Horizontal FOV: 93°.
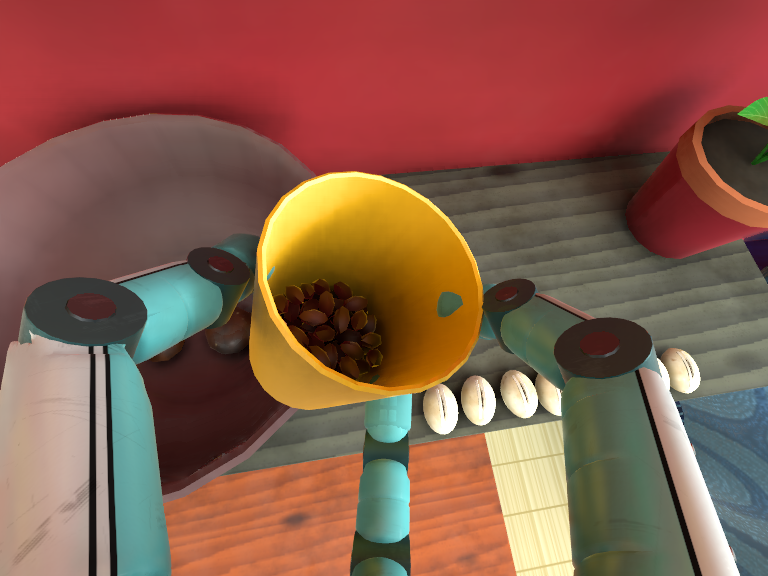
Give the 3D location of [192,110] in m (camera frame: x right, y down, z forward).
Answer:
(-0.143, -0.133, 0.272)

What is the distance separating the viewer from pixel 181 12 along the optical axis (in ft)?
0.692

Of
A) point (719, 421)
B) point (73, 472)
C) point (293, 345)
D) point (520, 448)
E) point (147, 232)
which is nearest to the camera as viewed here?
point (73, 472)

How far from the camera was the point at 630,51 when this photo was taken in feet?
0.918

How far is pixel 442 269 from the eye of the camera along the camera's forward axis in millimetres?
128

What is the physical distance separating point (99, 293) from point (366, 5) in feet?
0.768

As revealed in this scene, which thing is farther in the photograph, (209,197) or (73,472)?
(209,197)

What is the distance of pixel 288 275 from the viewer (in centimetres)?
14.9

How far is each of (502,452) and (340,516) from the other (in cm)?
36.2

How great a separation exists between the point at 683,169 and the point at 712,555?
1.105 ft

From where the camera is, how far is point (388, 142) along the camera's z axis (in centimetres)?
33.2

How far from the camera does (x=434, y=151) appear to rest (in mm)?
353

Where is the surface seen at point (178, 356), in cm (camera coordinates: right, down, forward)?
(-16.3, 5.4, 28.8)

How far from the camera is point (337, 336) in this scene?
160 millimetres

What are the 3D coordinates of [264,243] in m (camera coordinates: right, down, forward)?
(-0.029, -0.011, 0.089)

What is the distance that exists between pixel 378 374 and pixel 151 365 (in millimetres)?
225

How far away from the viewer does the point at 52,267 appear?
26.8 cm

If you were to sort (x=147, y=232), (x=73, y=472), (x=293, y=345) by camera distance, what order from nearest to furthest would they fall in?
(x=73, y=472)
(x=293, y=345)
(x=147, y=232)

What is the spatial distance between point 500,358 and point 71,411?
0.978ft

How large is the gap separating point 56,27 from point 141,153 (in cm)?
8.0

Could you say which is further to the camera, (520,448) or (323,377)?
(520,448)

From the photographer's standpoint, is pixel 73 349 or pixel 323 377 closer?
pixel 73 349

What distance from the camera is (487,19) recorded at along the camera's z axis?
24.1 cm
